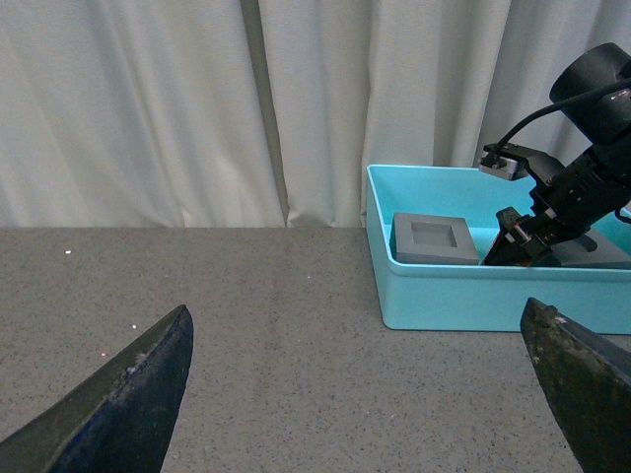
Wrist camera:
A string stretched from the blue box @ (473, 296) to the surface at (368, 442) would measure 18 cm.
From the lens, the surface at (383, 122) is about 53 cm away.
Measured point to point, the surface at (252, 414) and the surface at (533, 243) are 32 cm apart.
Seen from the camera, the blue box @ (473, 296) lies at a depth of 41 cm.
